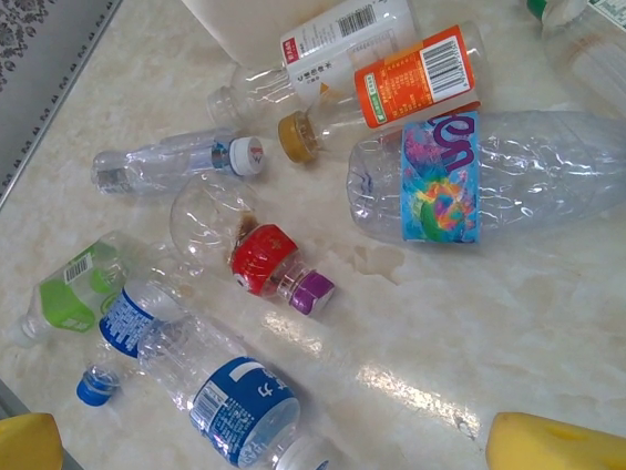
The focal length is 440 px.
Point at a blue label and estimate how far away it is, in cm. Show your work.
Pixel: (440, 146)
Opposite edges: (440, 118), (440, 241)
Size in the image = 241 - 118 = 123 px
Real size ≈ 8.4 cm
Distance = focal length * real size / size in the image = 440 * 8.4 / 123 = 30.0 cm
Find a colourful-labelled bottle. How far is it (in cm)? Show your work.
Pixel: (434, 78)
Opposite edges: (279, 136), (486, 59)
Size in the image = sqrt((486 - 279)^2 + (136 - 59)^2) = 221 px
Real size ≈ 15.7 cm
Distance = focal length * real size / size in the image = 440 * 15.7 / 221 = 31.3 cm
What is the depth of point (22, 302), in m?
0.509
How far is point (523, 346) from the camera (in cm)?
27.2
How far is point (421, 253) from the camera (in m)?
0.318
